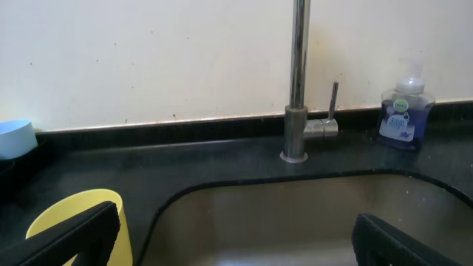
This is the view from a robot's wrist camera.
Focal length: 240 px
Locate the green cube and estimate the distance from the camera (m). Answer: I can't answer that: there isn't a green cube in the photo.
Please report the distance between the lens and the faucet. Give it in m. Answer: about 0.38 meters
